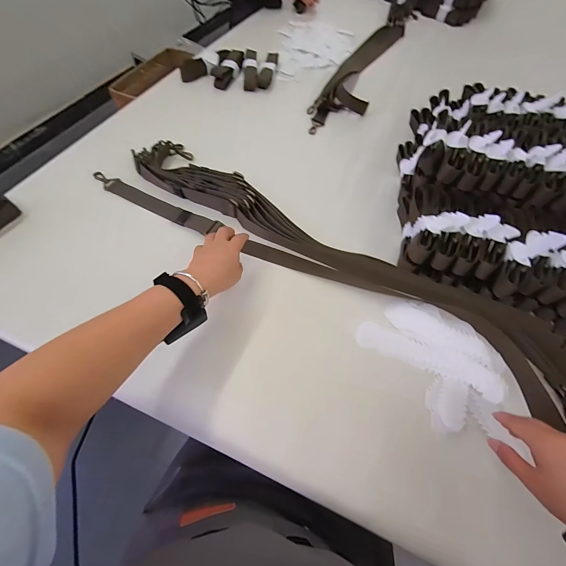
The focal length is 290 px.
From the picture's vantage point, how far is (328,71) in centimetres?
97.1

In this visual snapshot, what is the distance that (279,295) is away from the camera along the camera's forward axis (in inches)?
20.71

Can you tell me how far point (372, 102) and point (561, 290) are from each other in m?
0.729

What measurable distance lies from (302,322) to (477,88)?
0.781 m

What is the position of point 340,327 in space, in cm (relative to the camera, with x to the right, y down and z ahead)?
(10.1, 7.8, 50.6)

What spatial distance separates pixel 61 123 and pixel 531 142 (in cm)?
264.9

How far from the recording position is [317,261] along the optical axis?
1.914 ft

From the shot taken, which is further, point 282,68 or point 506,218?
point 282,68

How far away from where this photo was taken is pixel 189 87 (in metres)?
0.862

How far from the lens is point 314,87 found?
92.0cm

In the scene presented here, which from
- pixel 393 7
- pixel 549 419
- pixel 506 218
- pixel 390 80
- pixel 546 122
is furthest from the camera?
pixel 393 7

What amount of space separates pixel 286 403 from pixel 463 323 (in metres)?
0.339

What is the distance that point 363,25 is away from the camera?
1.162 meters

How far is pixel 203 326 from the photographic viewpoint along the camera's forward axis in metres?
0.457

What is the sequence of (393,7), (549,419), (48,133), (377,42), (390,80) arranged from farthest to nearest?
(48,133) > (393,7) > (377,42) > (390,80) > (549,419)

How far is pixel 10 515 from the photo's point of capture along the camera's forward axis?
0.174 m

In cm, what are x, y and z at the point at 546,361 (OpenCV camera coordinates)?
(42.6, 12.7, 46.8)

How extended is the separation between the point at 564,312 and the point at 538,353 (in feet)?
0.305

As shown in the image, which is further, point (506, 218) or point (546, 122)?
point (546, 122)

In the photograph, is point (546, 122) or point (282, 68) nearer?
point (546, 122)

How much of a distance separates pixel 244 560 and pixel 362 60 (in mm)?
1289

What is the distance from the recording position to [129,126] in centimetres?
71.2

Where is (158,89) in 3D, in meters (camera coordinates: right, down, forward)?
(-0.360, -0.557, 0.836)
